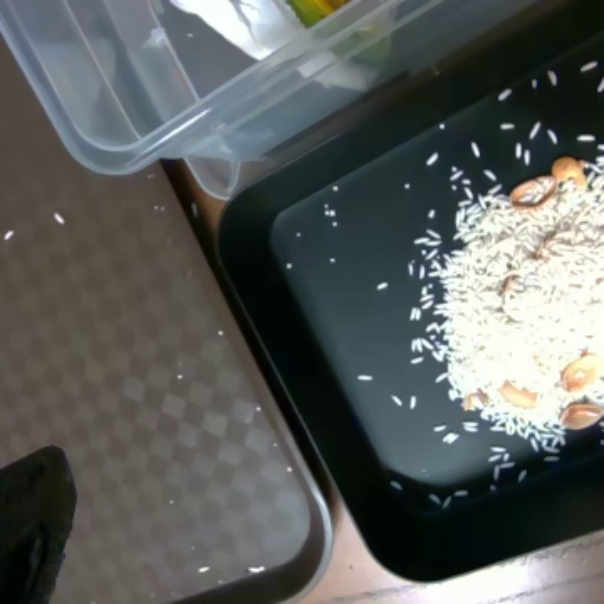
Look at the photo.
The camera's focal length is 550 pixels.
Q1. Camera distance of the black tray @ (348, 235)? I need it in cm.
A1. Approximately 25.7 cm.

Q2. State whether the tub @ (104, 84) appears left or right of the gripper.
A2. Left.

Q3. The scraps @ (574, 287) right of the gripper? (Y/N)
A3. Y.

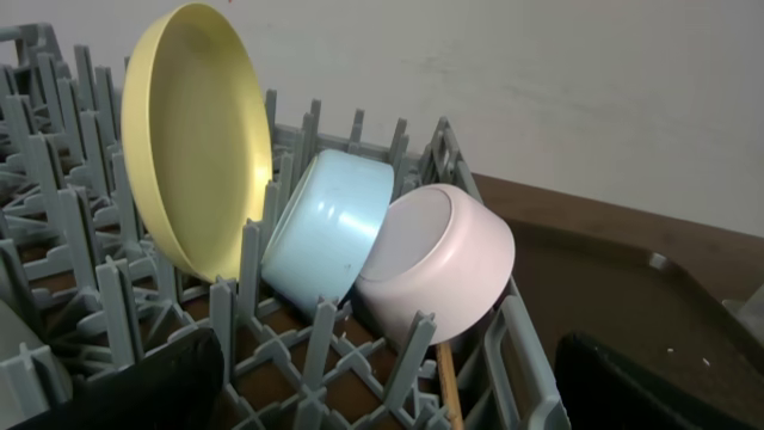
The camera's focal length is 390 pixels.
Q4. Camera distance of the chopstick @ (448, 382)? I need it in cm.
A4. Approximately 25.9 cm.

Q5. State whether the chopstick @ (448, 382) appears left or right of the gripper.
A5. Right.

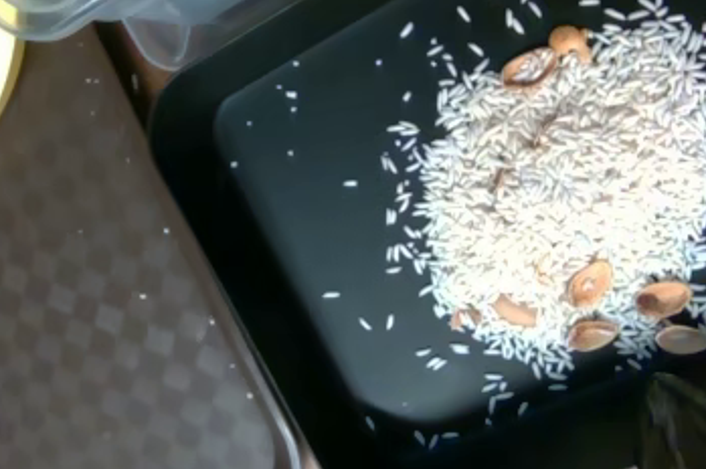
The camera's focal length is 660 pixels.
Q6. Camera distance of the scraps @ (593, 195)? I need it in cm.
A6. Approximately 23.8 cm.

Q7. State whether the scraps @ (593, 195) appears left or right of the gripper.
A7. Right.

